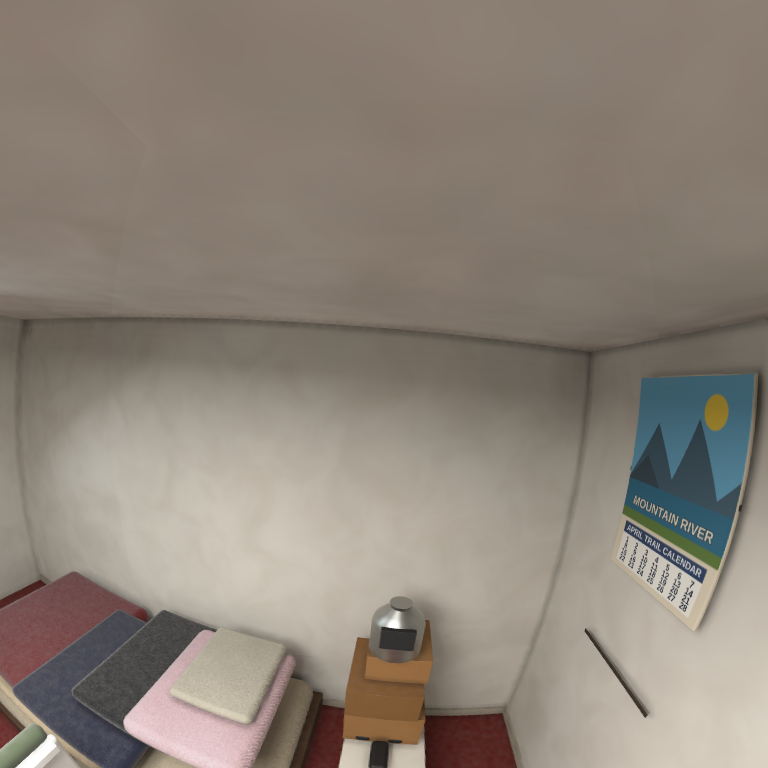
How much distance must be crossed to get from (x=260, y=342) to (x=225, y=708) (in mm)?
1928

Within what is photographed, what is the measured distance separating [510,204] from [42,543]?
14.045 feet

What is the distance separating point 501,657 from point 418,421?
1.744m

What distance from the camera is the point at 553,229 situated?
514 millimetres

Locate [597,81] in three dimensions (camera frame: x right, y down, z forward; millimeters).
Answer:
(194, -274, 191)

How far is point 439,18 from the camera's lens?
16.6 centimetres

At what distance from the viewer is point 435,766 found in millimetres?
1262

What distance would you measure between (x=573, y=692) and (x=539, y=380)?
172.8 cm

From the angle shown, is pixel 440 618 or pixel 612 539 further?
pixel 440 618

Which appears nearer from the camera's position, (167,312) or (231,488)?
(167,312)

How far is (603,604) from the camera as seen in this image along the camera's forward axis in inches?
46.62

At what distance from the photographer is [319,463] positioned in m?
1.833

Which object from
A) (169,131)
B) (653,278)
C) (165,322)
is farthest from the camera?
(165,322)

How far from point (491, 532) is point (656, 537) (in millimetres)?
966

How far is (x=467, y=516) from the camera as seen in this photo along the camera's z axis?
178.3 cm

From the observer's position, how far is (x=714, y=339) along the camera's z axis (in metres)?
0.801

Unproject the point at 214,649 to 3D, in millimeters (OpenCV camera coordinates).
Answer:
(-943, 1478, 1400)

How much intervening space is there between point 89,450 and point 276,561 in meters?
1.662

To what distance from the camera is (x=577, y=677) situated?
1.138 metres

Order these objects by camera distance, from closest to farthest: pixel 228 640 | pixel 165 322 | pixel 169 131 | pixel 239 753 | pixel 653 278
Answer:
pixel 169 131, pixel 653 278, pixel 239 753, pixel 228 640, pixel 165 322

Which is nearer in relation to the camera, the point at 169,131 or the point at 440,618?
the point at 169,131

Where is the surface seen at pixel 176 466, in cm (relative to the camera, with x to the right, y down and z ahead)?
(-129.6, 51.5, 189.0)

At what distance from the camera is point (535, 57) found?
18.8 cm
